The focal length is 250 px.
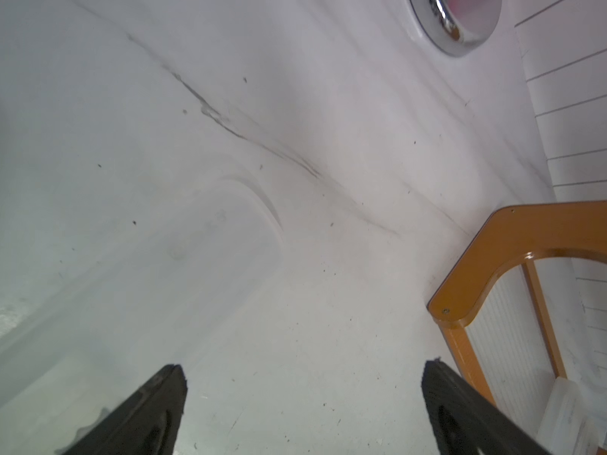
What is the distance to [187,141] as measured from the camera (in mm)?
152

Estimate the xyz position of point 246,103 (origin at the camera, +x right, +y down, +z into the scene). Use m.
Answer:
(-0.038, -0.078, 0.171)

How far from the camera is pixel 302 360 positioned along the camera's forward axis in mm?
199

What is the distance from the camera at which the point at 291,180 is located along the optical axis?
189 millimetres

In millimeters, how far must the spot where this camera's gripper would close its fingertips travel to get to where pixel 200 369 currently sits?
96

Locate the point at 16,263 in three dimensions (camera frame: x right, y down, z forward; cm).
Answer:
(-13.7, 1.6, 11.5)

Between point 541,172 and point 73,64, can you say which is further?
point 541,172

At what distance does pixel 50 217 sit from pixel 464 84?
0.386m

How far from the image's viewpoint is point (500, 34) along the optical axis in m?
0.342

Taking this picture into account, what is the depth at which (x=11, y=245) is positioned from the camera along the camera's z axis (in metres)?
0.114

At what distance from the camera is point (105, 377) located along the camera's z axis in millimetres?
134

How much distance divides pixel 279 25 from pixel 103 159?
5.64 inches

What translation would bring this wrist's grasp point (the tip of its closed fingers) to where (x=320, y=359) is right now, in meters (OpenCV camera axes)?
(0.018, 0.050, 0.113)

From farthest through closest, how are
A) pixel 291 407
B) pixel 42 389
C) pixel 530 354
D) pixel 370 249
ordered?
1. pixel 530 354
2. pixel 370 249
3. pixel 291 407
4. pixel 42 389

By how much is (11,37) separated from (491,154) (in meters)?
0.434

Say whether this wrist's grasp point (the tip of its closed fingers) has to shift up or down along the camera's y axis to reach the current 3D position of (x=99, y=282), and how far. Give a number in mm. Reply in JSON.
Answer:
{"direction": "up", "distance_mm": 23}

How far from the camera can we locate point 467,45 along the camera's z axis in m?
0.283

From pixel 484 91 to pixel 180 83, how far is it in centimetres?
35.2

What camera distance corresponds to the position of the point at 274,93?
0.180m

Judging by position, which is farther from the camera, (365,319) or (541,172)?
(541,172)

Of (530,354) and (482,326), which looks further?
(530,354)

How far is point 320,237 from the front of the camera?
0.204 m

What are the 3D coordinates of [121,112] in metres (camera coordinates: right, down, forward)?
(-0.099, -0.059, 0.135)

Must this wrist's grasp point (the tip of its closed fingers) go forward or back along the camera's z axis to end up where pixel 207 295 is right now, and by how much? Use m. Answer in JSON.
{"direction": "forward", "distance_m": 0.066}

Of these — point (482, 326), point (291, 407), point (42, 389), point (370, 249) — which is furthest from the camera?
point (482, 326)

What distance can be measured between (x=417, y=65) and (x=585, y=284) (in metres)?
0.570

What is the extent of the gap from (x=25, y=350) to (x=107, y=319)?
1.33 inches
